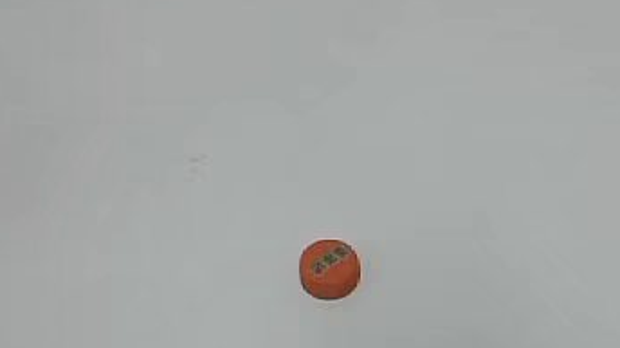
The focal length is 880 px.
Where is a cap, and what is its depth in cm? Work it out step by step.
Location: (330, 269)
Edge pixels: (300, 270), (361, 270)
Size in the image = 361 - 300 = 61 px
Physical size: about 2.8 cm
Distance = focal length * physical size / size in the image = 880 * 2.8 / 61 = 40.4 cm
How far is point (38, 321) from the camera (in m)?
0.406
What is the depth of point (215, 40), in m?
0.521
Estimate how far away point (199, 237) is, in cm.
43.3
